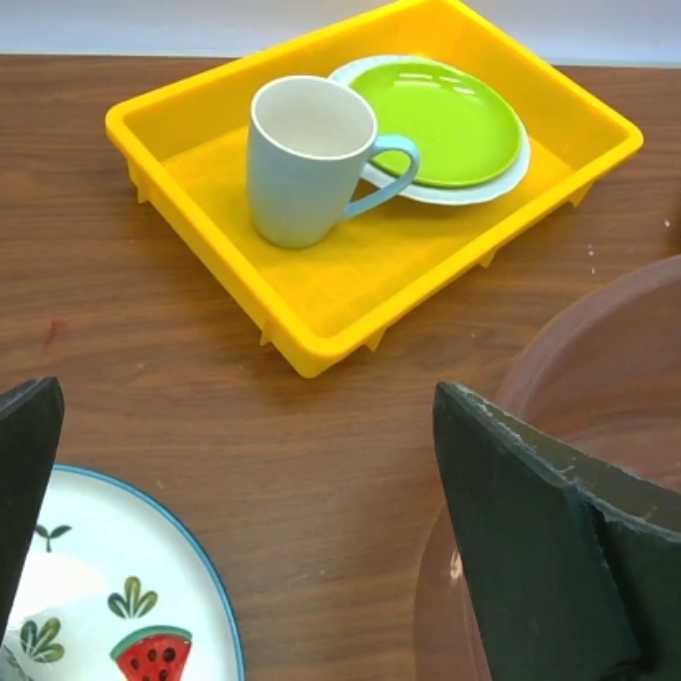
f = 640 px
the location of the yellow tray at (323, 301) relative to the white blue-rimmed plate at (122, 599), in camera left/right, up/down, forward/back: 0.104m to the right, 0.136m up and 0.163m forward
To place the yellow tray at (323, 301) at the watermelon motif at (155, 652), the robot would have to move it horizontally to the left in the image.
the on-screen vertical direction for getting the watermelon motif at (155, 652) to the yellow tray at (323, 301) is up
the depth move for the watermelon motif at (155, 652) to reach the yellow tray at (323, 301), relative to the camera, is farther
